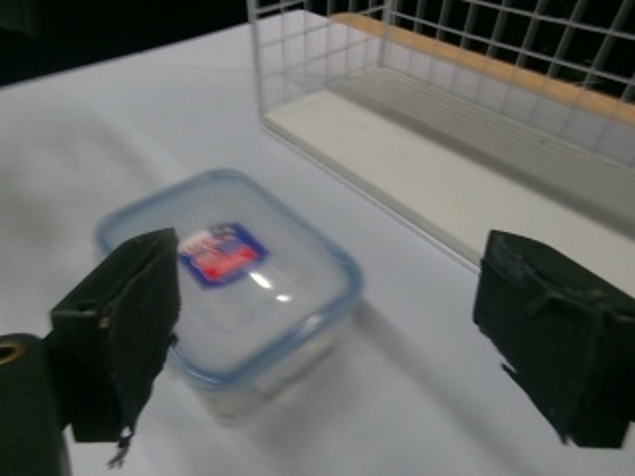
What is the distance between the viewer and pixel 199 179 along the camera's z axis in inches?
9.54

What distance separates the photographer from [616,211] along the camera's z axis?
0.945ft

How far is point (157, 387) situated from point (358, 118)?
0.268 m

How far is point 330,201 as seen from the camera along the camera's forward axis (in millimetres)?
313

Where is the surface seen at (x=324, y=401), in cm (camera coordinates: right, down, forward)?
(0.3, 7.7, 20.5)

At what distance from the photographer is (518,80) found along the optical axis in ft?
1.412

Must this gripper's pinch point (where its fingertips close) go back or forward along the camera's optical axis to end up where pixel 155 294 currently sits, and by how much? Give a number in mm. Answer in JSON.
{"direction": "back", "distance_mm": 31}

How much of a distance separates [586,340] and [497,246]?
0.089 feet

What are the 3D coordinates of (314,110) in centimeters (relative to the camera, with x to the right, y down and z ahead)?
(-0.3, -11.3, 38.1)

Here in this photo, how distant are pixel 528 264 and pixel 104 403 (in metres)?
0.080

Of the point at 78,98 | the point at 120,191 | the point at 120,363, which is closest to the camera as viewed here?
the point at 120,363

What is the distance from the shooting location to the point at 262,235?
0.211 m

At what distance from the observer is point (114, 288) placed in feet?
0.227

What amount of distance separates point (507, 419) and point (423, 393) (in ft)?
0.122

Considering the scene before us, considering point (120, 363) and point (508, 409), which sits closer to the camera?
point (120, 363)

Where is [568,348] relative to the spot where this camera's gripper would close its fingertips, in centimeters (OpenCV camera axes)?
(4.2, 1.2, -3.7)

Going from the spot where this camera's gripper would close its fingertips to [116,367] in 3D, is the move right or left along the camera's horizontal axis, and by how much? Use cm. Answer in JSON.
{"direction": "left", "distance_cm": 3.2}

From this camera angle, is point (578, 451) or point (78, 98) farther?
point (78, 98)

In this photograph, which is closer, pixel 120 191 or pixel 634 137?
pixel 120 191

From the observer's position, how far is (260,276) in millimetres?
192

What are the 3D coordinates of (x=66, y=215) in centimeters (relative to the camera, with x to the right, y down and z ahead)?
(-17.8, -1.6, 29.3)

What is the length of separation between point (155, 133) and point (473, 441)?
333 mm

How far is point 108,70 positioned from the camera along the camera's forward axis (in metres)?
0.472

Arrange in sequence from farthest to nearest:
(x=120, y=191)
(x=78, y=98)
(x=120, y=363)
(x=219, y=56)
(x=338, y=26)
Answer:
(x=338, y=26), (x=219, y=56), (x=78, y=98), (x=120, y=191), (x=120, y=363)

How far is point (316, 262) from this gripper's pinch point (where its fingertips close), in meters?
0.087

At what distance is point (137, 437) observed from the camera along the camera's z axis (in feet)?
0.613

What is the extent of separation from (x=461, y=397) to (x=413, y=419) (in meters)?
0.027
